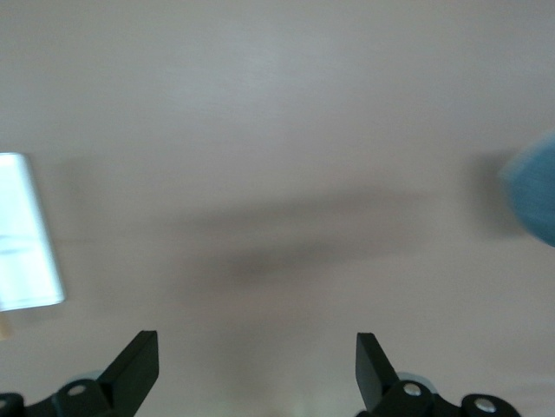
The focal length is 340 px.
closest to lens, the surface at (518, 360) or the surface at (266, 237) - The surface at (266, 237).
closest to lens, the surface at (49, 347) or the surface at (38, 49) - The surface at (38, 49).
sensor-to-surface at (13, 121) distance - 471 mm.
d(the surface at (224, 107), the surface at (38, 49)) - 258 mm.
